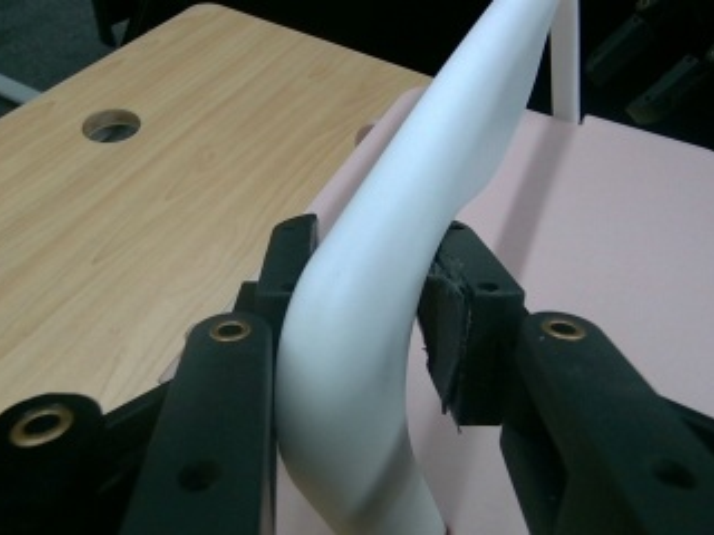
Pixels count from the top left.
Prompt: How far away does the handle @ (x=454, y=134) sit from the point where this was shot (centimetres)? Digits only.
Response: 9.6

Prompt: How far away does pixel (x=233, y=90) sit from the point where this was shot (centimetres)? Digits only.
Response: 47.7

Prompt: How far away does pixel (x=83, y=65) sit from the point where this was shot (centimetres)? Digits only.
Response: 158.9

Prompt: How far away does pixel (x=114, y=473) sit from the point where this was shot (centimetres)? Digits only.
Response: 6.4

Prompt: How far away does pixel (x=72, y=230) sit from the point where this was shot (centimetres)? Digits only.
Response: 34.6

